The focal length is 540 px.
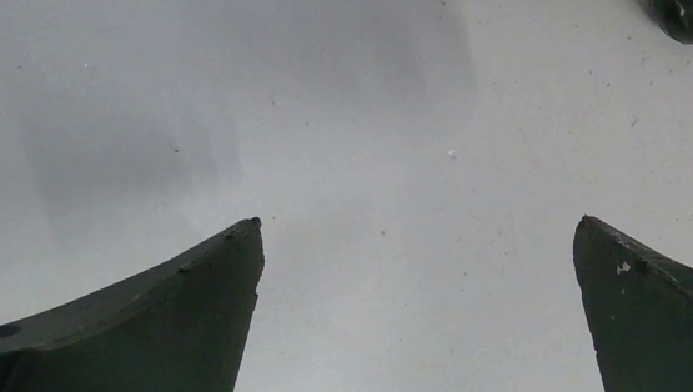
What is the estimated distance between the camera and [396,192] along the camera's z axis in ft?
0.606

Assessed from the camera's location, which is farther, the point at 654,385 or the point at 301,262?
the point at 301,262

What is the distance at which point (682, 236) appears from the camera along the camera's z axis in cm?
21.4

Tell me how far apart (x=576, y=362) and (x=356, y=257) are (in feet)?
0.331

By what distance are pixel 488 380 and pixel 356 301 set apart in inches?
2.38

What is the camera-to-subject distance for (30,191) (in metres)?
0.162

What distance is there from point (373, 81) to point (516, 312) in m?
0.101

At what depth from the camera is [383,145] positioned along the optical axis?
7.19 inches

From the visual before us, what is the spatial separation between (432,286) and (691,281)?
106 millimetres

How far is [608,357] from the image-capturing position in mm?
117

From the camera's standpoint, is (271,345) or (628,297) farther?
(271,345)

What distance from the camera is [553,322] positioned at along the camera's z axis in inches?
7.96

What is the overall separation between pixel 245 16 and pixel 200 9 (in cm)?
1.3

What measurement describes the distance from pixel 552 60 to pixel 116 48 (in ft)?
0.485

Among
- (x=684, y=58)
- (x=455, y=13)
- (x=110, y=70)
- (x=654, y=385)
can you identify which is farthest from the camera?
(x=684, y=58)

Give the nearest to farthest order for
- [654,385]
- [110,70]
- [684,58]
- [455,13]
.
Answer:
[654,385] < [110,70] < [455,13] < [684,58]

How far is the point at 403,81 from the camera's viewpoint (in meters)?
0.182

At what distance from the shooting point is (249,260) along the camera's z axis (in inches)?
5.63

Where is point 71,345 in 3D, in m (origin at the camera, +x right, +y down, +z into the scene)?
(-0.035, 0.019, 0.076)

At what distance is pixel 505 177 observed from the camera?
0.193m

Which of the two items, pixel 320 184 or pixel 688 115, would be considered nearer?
pixel 320 184

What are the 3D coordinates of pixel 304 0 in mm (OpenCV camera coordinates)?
(-13, -63, 174)

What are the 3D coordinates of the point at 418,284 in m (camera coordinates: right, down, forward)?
(0.026, 0.031, 0.189)
